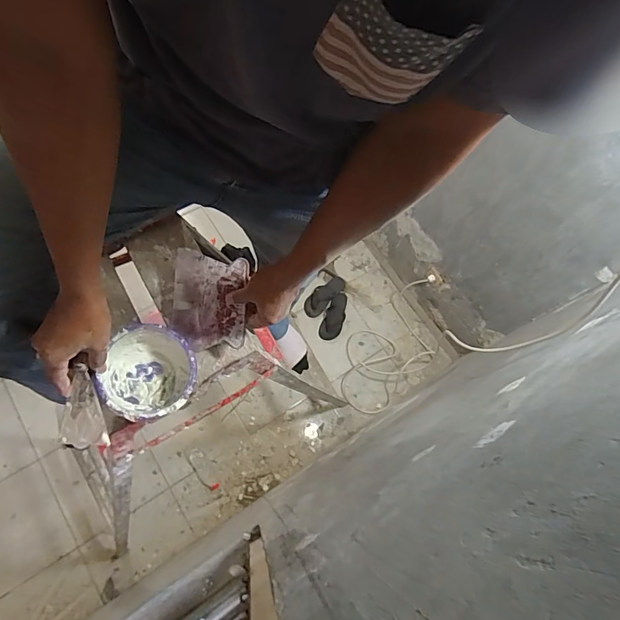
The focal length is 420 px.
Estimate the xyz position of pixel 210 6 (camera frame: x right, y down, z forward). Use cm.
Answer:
(-6.4, -19.6, 27.0)

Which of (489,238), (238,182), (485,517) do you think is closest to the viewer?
(485,517)

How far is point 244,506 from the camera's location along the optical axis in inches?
72.37

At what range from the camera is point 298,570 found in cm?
50.6

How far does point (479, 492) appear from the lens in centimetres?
38.8

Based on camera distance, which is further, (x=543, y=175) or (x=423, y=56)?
(x=543, y=175)

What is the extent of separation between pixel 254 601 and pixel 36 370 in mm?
445

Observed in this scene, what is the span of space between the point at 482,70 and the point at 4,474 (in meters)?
2.21

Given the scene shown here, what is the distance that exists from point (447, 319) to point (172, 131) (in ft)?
5.97

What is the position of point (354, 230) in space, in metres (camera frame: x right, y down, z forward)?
(0.048, -0.087, 0.455)

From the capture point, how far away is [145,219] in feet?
1.70

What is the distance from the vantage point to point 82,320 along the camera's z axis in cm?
46.7

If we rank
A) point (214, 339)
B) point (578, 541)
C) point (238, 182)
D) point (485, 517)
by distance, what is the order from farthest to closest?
point (214, 339) > point (238, 182) > point (485, 517) > point (578, 541)

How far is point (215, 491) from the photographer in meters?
1.85

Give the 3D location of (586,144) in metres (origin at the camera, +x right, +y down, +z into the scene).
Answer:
(0.729, -0.436, 1.103)

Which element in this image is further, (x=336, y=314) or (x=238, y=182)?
(x=336, y=314)

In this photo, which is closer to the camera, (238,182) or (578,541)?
(578,541)

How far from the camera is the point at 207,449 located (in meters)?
1.91

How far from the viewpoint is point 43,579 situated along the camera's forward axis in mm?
1658

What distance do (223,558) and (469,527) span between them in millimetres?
922

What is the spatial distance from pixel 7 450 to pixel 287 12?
7.041ft

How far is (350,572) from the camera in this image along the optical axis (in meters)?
0.40

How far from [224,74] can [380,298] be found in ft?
6.57
